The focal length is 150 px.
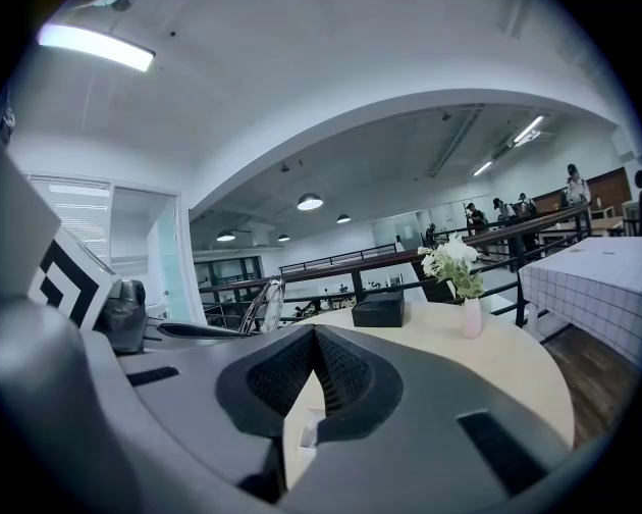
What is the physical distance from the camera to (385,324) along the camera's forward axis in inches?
21.82

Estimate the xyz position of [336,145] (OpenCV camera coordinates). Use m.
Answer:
(0.364, -2.468, 2.950)

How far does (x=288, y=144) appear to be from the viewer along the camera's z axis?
1.158m

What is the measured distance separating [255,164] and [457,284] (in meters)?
1.722

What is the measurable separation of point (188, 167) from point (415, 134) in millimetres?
4620

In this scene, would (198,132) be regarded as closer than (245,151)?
No

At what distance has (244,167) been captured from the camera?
51.42 inches

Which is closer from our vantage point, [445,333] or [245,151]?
[445,333]

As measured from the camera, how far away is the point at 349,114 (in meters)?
0.931

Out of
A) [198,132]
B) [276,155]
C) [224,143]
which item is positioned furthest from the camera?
[198,132]

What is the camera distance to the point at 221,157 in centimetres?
145.2

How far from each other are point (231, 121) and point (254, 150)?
84.3 centimetres

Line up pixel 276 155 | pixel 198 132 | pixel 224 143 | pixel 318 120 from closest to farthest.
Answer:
pixel 318 120 → pixel 276 155 → pixel 224 143 → pixel 198 132

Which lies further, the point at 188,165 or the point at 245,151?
the point at 188,165

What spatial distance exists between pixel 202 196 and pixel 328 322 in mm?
2096

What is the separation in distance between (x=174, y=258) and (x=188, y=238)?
12.65 inches

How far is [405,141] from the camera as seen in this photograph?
2.969 m

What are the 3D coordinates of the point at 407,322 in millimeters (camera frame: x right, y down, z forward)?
(341, 261, 542)

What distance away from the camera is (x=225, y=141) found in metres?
1.430

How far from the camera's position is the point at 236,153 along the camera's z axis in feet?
4.415

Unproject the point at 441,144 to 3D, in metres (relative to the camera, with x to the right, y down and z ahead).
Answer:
(3.333, -3.044, 3.001)

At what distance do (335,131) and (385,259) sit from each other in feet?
3.731

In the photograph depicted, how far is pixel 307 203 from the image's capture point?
2816 millimetres
